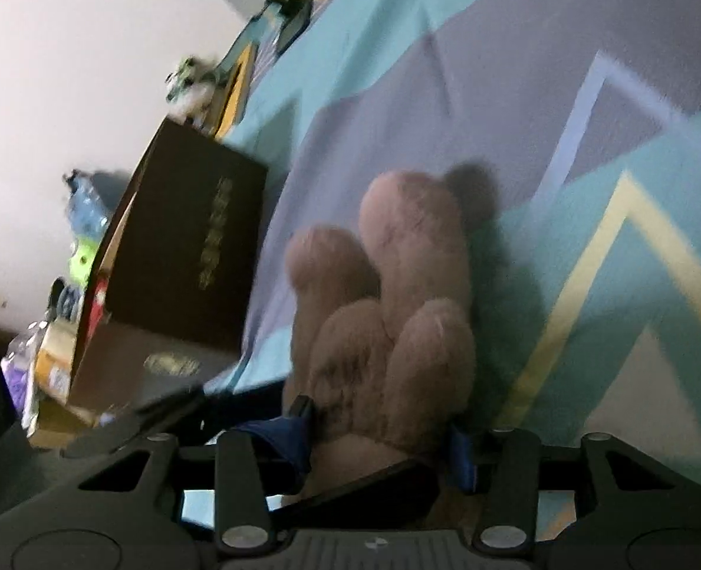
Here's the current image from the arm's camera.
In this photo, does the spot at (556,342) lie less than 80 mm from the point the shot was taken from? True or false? False.
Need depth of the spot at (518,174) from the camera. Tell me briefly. 167 mm from the camera.
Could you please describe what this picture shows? A black gripper with blue pads is around a brownish-pink plush toy on a patterned teal and grey-purple fabric, with a dark brown box and assorted items beside a pale wall.
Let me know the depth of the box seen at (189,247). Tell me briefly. 318 mm.
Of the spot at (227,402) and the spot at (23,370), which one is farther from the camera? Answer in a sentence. The spot at (23,370), it's more distant.
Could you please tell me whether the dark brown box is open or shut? It is open.
